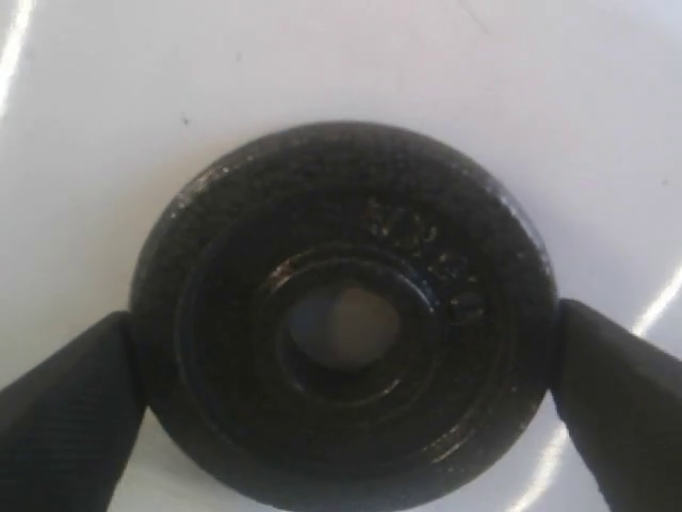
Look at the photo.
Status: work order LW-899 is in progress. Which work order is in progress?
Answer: Work order LW-899 is in progress.
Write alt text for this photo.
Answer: Close-up of a black disc with a central hole between two gripper fingers over a white surface.
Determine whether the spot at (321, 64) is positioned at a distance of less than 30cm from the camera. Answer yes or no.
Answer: yes
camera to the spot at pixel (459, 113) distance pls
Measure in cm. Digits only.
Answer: 12.4
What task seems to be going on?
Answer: A gripper seems to be picking up or putting down a round black object with a hole in it.
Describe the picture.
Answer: A dark, shiny ring-shaped object with raised markings sits between two dark gripper fingers, above a glossy white surface.
